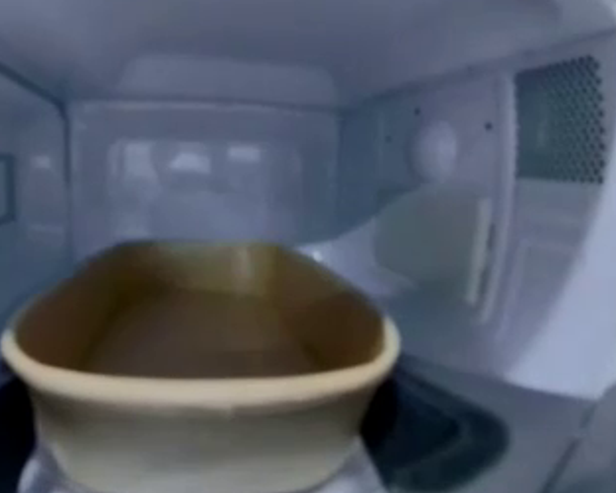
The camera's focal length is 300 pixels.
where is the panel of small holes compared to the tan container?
it's on the wall above and to the right of the container.
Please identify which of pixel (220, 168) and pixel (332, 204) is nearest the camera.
pixel (220, 168)
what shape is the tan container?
it's a rectangle with rounded corners and an open top.
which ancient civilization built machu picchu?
the inca
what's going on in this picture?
a tan, open-topped container sits inside what looks like a microwave with pale, shiny walls.
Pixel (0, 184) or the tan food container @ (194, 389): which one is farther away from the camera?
pixel (0, 184)
